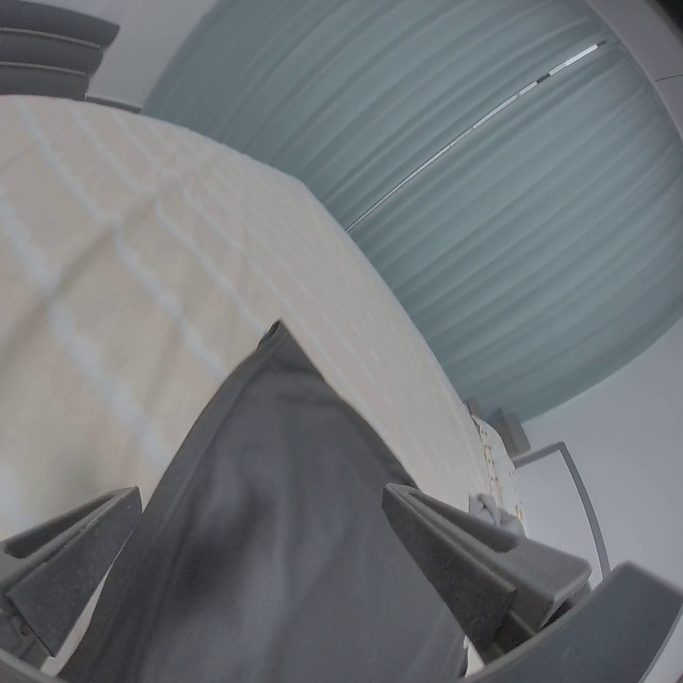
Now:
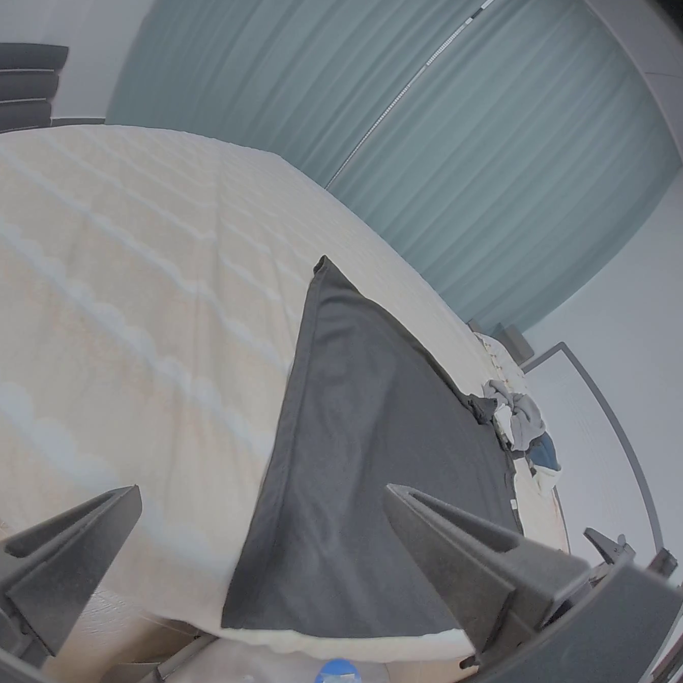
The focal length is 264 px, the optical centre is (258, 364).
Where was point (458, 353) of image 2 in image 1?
[451, 455]
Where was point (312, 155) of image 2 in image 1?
[340, 190]
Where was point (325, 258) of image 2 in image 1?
[280, 326]
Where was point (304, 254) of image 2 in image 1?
[257, 311]
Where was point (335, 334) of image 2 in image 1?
[229, 492]
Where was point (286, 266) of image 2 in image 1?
[201, 334]
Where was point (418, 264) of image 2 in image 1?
[428, 330]
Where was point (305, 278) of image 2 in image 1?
[231, 359]
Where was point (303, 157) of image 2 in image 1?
[330, 191]
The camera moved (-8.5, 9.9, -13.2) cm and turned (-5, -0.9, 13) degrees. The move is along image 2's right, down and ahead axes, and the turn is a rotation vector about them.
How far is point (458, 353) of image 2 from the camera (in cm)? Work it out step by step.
In image 1: (451, 455)
Lens distortion: too large to triangulate
Estimated depth: about 69.2 cm
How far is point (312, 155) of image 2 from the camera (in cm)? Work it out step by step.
In image 1: (340, 190)
Lens distortion: too large to triangulate
Estimated depth: about 123.4 cm
